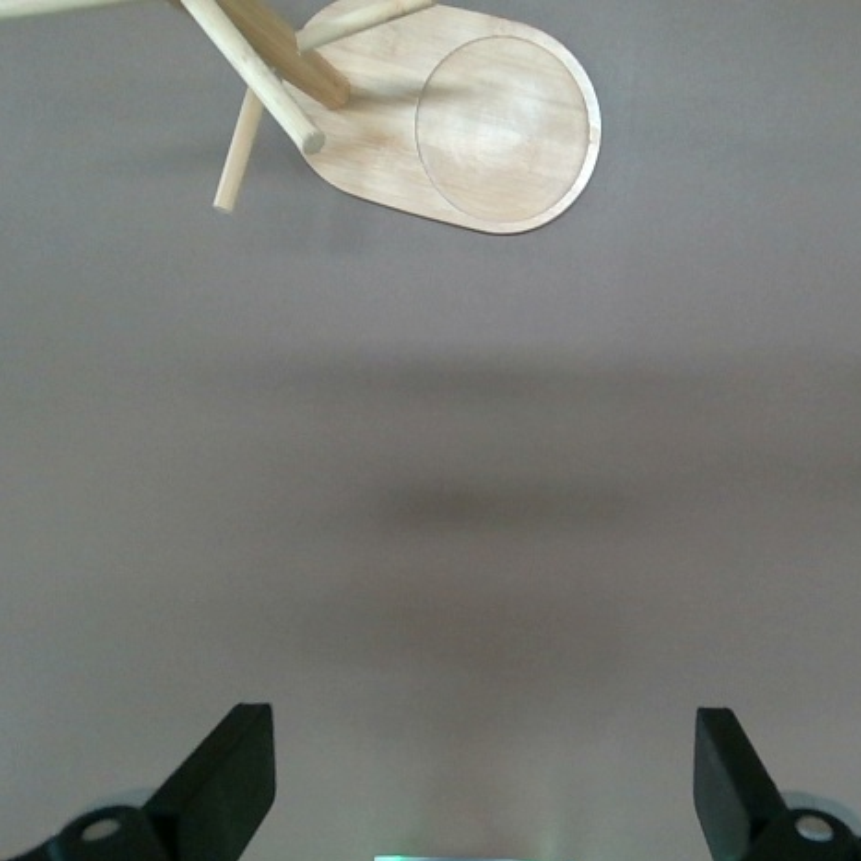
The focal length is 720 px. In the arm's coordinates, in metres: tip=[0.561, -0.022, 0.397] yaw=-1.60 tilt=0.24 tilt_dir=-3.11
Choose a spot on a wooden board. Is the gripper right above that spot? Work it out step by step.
Wooden board: at (467, 128)
Where the gripper would land: (510, 362)
Gap right in the image ≈ -0.026 m
Gap up in the image ≈ 0.164 m
Image right, in the arm's axes = (cos(yaw), sin(yaw)) = (cos(-1.60), sin(-1.60)) = (-0.029, -1.000)
Image up, in the arm's axes = (-sin(yaw), cos(yaw)) = (1.000, -0.029)
Move = gap right × image right + gap up × image up = -0.026 × (-0.029, -1.000) + 0.164 × (1.000, -0.029) = (0.165, 0.021) m
New position = tip + move = (0.561, -0.022) + (0.165, 0.021) = (0.726, -0.001) m
Length of the move = √(0.165² + 0.021²) = 0.166 m
Lined up (within 0.02 m)? 0.166 ≥ 0.02, so no
